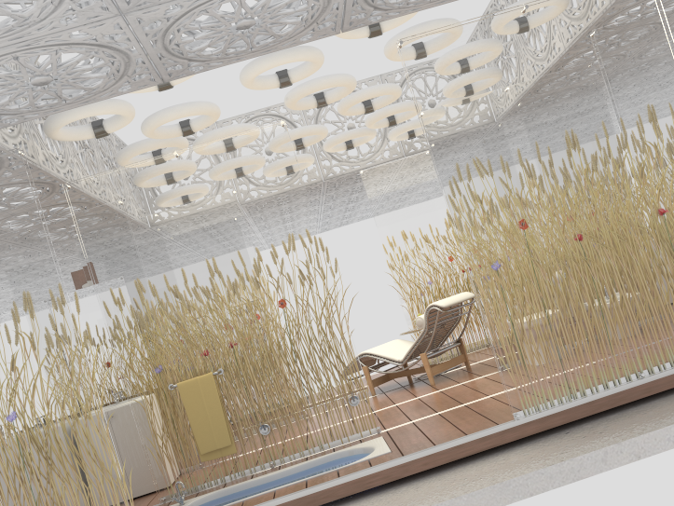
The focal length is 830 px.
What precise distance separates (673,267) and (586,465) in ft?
5.21

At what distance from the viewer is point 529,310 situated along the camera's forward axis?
210 inches

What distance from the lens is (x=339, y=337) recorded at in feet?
21.4

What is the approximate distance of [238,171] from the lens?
6.61 meters

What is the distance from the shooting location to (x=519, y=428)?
17.4 feet

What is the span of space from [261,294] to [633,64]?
320cm

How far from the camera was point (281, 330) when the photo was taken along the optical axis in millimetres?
6523

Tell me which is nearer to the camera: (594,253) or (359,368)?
(594,253)

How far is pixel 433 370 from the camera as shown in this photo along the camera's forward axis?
8435 mm

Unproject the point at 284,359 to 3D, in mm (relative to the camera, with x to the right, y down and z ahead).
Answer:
(-410, 838, 6508)

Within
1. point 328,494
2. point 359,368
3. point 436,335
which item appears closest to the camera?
point 328,494

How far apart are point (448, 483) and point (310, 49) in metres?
3.55

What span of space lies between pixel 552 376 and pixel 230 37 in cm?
294

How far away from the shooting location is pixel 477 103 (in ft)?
17.8

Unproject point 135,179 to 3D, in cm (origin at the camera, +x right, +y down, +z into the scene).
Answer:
(-157, -57, 658)

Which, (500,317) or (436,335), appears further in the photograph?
(436,335)

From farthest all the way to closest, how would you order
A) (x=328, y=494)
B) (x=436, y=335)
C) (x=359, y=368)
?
1. (x=436, y=335)
2. (x=359, y=368)
3. (x=328, y=494)

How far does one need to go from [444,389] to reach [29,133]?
4.25m

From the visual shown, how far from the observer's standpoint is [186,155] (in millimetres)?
6606

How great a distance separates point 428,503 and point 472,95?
2.62m

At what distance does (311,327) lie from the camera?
21.4ft

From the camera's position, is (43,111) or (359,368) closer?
(43,111)

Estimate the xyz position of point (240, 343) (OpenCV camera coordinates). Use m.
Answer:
(-0.76, 0.71, 6.51)
